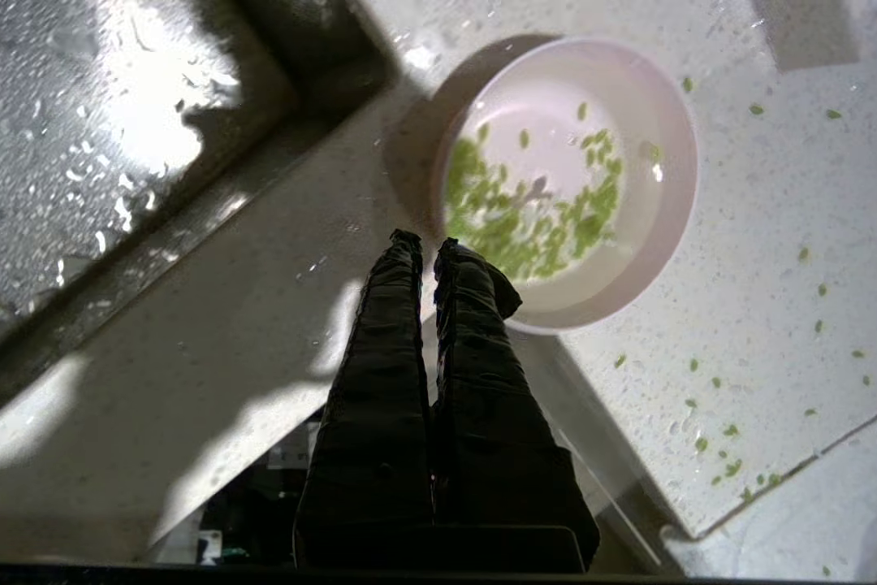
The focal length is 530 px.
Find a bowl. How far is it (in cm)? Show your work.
Location: (568, 165)
Edge pixels: (497, 73), (651, 282)
Apparent span = sqrt((651 - 497)^2 + (282 - 73)^2) = 260 px
Real span ≈ 13.5 cm
Distance = focal length * real span / apparent span = 530 * 13.5 / 260 = 27.5 cm
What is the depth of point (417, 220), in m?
0.269
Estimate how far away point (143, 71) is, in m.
0.390
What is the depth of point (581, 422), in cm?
35.6
